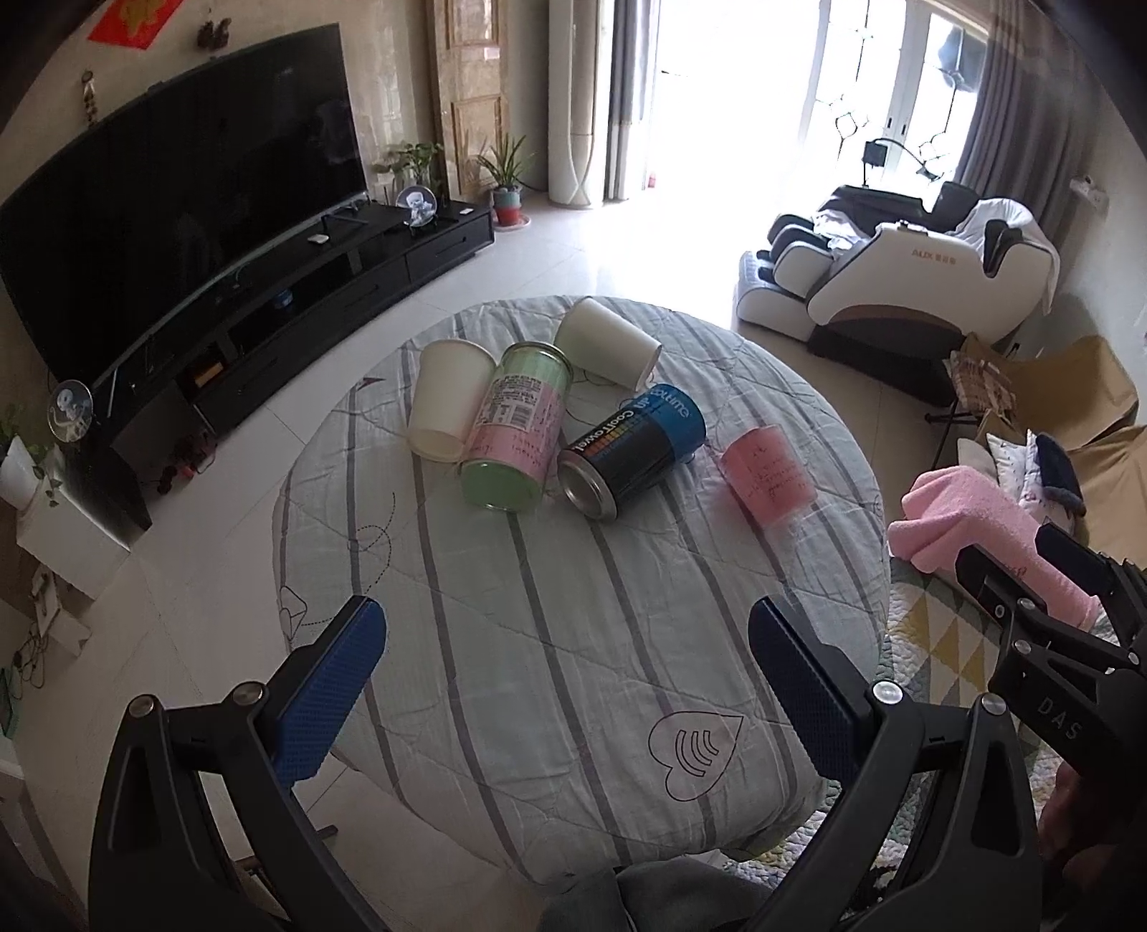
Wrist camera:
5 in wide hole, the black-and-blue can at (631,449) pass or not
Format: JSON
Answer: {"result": true}
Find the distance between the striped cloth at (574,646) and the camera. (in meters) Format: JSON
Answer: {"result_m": 0.283}
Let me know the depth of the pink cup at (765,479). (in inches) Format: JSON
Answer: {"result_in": 12.2}
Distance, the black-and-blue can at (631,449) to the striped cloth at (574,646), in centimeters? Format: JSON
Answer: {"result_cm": 14.3}
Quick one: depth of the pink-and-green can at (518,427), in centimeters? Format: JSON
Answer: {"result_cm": 31.4}
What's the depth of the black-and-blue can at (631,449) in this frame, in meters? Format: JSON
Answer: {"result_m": 0.310}
